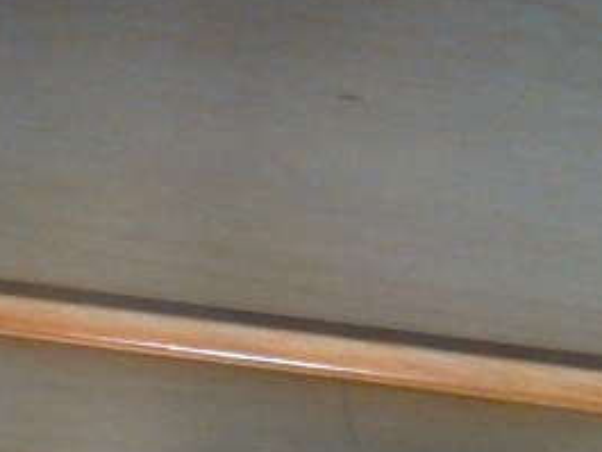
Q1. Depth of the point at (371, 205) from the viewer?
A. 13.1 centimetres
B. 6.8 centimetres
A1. B

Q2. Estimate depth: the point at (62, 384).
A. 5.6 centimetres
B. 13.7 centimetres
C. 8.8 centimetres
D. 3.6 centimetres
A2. C

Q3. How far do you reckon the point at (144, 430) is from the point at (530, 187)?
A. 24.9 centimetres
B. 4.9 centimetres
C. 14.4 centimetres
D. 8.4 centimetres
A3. B

